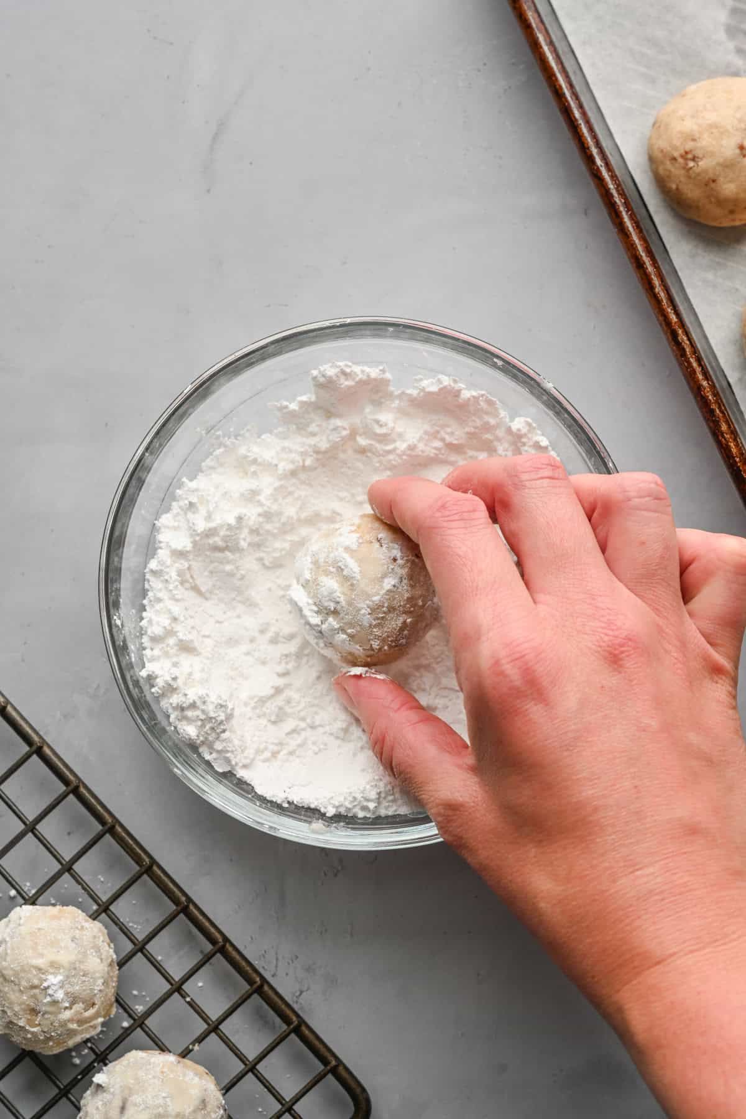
Q: Give me a length estimate for the mound of powdered sugar at (250, 581). (Unit: cm) Digits only.
A: 12.1
Q: Width across the glass bowl rim at (134, 464), please. (Unit: cm) Digits only.
A: 14.7
Q: Could you tell me the width of the cookie dough ball at (363, 592) (cm)? Digits only.
A: 3.9
